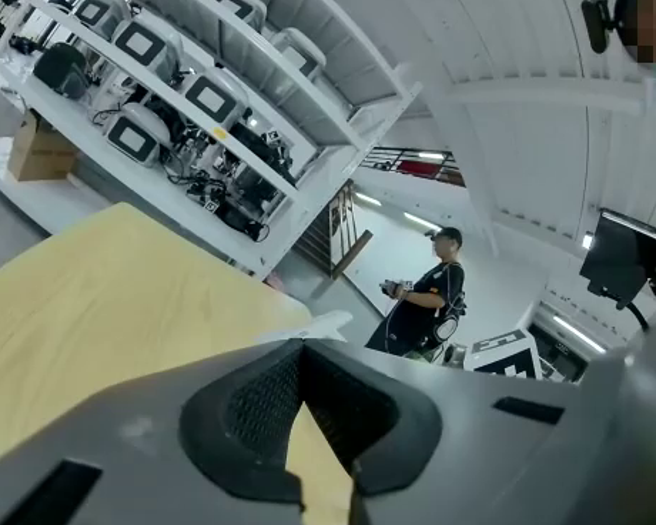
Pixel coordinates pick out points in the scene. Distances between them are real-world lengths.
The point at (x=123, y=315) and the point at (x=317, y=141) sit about 155 cm from each other.
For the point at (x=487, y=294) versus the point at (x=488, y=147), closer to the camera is the point at (x=488, y=147).
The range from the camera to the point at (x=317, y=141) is 142 cm.
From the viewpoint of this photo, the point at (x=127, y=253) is 27 cm away.
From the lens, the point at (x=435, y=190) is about 391 cm away.
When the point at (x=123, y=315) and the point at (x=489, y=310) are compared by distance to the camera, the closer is the point at (x=123, y=315).
